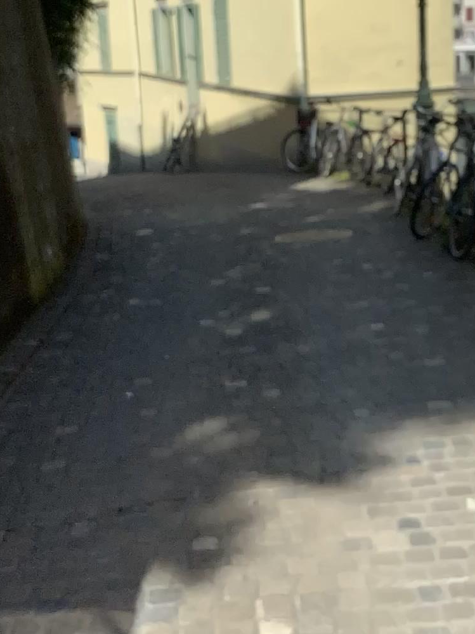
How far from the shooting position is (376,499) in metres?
3.35

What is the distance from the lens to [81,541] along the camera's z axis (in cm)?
329

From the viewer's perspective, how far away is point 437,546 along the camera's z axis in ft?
9.85

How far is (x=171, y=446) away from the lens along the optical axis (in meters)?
4.02

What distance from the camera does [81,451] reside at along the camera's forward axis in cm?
407

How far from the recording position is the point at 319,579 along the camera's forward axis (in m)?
2.89
